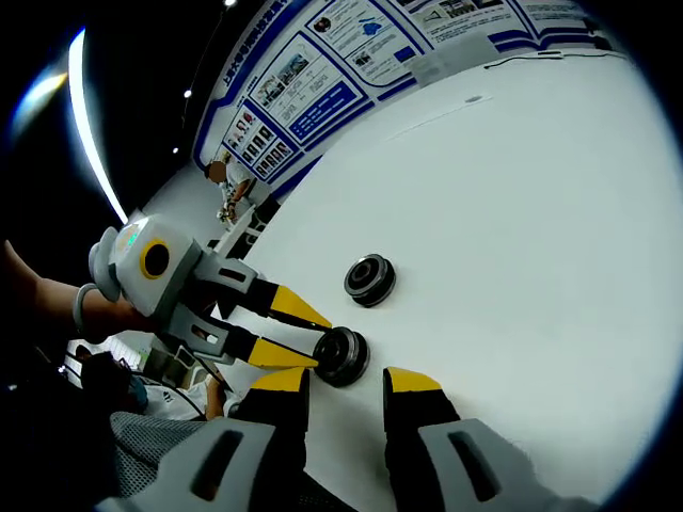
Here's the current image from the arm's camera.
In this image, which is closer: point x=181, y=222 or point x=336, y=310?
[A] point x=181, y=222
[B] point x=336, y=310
[B]
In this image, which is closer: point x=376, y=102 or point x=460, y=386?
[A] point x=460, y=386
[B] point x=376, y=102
[A]
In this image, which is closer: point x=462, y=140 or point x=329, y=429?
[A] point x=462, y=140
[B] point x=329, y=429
[B]
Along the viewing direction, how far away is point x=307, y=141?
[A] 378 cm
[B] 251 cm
[B]
